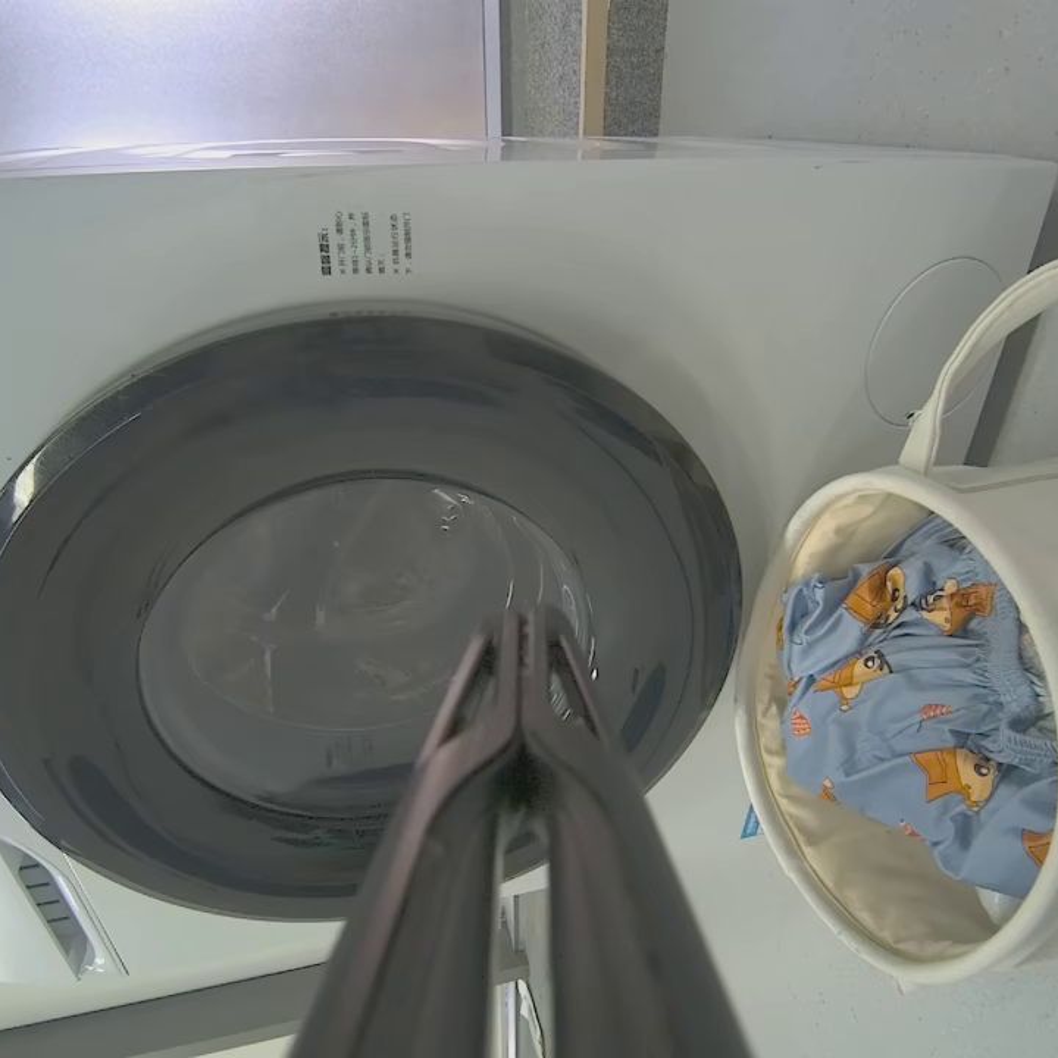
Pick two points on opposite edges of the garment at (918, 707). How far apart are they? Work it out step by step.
Real span ~ 18.4 cm
Opposite edges: (909, 530), (925, 841)
Span in the image = sqrt((925 - 909)**2 + (841 - 530)**2) = 311 px
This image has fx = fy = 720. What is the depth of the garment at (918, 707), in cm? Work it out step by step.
Distance from the camera = focal length * real span / span in the image = 720 * 18.4 / 311 = 42.6 cm
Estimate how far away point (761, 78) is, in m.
0.803
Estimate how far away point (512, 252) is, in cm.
38.7
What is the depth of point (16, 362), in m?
0.361
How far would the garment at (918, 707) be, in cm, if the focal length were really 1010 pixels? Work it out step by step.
Distance from the camera = focal length * real span / span in the image = 1010 * 18.4 / 311 = 59.8 cm
